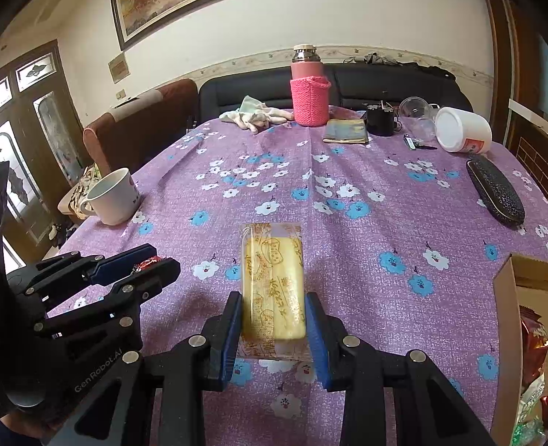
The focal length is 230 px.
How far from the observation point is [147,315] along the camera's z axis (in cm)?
17.5

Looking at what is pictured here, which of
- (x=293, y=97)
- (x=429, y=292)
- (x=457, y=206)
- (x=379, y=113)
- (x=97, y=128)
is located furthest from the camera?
(x=97, y=128)

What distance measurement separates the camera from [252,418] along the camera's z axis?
105 mm

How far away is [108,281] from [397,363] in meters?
0.177

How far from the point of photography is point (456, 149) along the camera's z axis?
0.964 ft

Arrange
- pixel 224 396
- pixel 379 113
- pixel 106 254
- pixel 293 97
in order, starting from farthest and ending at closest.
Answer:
pixel 293 97
pixel 379 113
pixel 106 254
pixel 224 396

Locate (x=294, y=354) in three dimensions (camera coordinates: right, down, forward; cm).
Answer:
(1.1, 7.0, 10.6)

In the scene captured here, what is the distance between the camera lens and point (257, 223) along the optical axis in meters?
0.148

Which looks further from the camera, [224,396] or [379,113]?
[379,113]

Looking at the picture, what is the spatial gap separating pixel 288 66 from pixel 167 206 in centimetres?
141.7

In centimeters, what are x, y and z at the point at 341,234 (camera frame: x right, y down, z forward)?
(6.3, 1.0, 20.6)

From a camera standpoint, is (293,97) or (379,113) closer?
(379,113)

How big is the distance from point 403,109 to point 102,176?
1524mm

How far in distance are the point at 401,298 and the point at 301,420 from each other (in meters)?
0.116

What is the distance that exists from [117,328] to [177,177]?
0.334 metres

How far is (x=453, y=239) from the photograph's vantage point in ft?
0.590

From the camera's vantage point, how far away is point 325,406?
0.105 m

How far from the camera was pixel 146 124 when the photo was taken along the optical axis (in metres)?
1.185

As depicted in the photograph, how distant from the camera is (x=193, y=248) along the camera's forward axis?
233 millimetres

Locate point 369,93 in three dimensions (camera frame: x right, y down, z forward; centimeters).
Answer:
(55.6, -77.0, 108.5)

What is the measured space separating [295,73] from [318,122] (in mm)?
120

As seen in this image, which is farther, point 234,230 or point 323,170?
point 323,170

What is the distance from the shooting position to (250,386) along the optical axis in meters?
0.124
